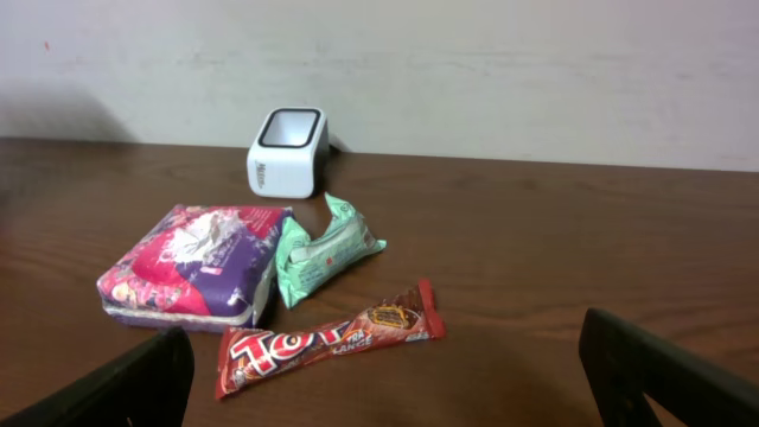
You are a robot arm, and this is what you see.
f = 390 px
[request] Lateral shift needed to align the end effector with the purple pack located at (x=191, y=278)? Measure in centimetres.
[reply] Left: 14 centimetres.
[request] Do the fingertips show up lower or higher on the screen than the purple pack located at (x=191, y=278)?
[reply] Lower.
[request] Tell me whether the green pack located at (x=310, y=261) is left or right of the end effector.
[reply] Left.
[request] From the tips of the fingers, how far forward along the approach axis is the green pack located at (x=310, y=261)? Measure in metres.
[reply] Approximately 0.21 metres.
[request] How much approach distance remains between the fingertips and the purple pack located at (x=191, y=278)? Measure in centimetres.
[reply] Approximately 17 centimetres.
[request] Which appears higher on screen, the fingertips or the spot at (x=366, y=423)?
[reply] The fingertips.
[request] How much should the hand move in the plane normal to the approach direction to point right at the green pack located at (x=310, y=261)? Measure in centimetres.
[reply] Left: 6 centimetres, then down: 10 centimetres.
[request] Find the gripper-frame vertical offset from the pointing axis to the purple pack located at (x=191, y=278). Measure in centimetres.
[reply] Down: 9 centimetres.
